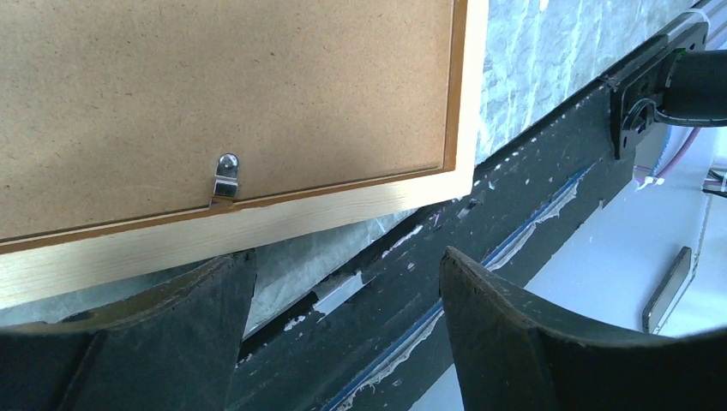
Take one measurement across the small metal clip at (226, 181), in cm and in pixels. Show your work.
True span: about 1.9 cm
Edges: (222, 206), (231, 153)
Span in pixels = sqrt((231 - 222)^2 + (206 - 153)^2) = 54 px
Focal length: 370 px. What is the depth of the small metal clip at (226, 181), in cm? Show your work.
Depth = focal length * true span / span in pixels = 370 * 1.9 / 54 = 13.0 cm
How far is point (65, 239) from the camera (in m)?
0.11
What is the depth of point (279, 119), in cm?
13.9
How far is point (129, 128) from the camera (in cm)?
11.2
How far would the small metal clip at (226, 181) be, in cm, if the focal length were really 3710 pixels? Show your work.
Depth = focal length * true span / span in pixels = 3710 * 1.9 / 54 = 130.5 cm
